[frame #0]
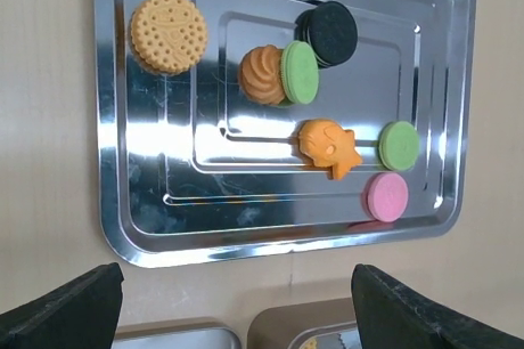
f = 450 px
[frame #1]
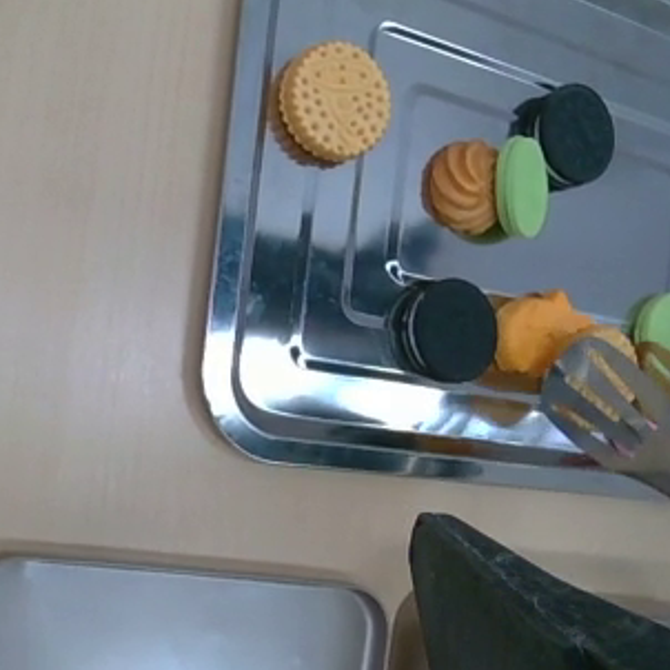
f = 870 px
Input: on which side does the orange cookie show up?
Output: right
